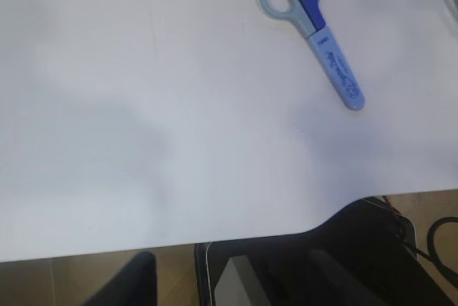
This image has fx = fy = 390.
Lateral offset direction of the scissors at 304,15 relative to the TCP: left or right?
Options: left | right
right
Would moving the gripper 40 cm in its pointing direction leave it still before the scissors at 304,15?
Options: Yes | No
No
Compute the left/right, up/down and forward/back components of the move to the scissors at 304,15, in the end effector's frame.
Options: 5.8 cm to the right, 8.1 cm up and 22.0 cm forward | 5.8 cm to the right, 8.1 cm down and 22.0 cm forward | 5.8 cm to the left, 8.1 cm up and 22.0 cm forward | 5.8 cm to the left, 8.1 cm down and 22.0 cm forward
5.8 cm to the right, 8.1 cm up and 22.0 cm forward
